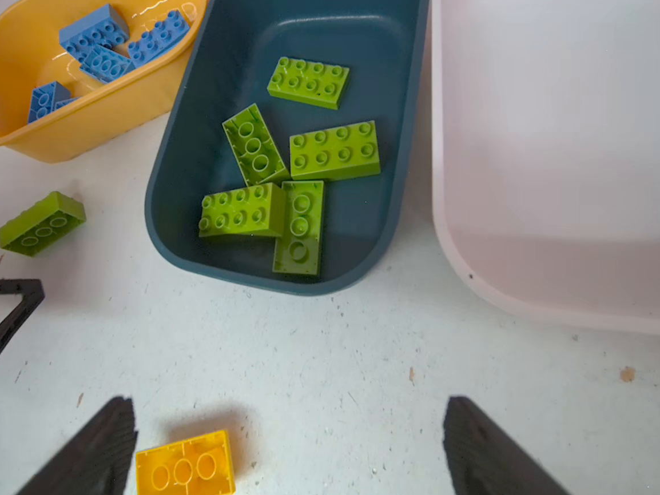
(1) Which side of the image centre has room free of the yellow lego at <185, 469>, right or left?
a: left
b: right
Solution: b
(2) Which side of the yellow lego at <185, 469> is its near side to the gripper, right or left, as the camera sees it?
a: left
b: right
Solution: b
